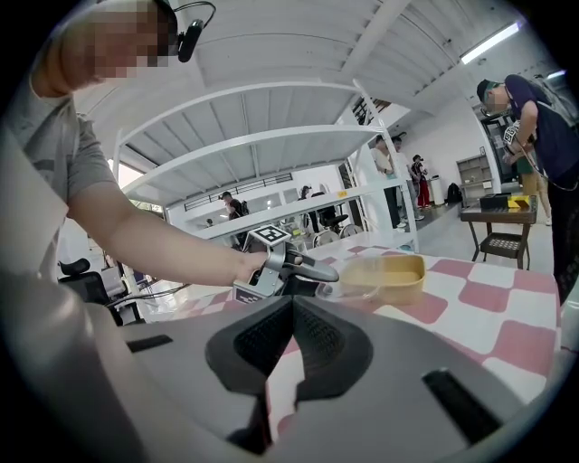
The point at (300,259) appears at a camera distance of 25 centimeters.
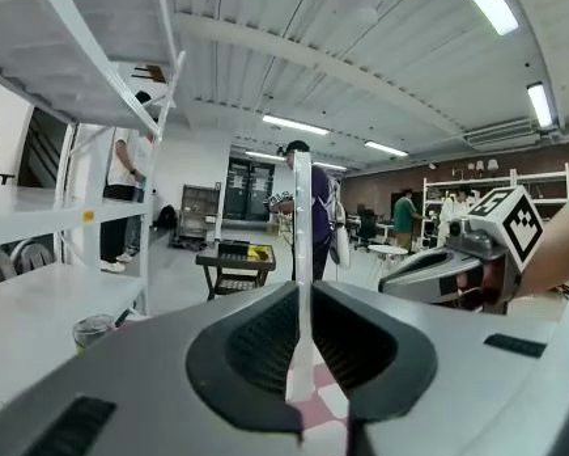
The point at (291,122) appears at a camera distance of 293 centimeters.
